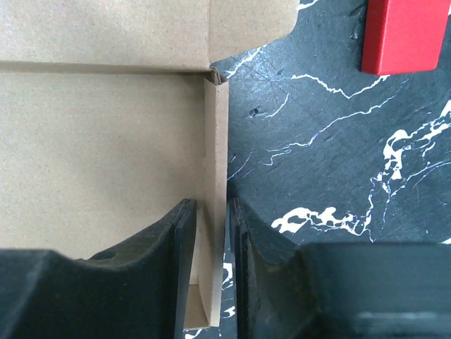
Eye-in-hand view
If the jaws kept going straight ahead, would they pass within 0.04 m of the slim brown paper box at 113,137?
Nope.

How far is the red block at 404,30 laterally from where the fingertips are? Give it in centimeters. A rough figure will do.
8 cm to the right, more or less.

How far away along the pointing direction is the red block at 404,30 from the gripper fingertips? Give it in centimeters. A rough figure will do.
About 3 cm.

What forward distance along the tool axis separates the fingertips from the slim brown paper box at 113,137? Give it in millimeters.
Roughly 14 mm ahead of the tips.

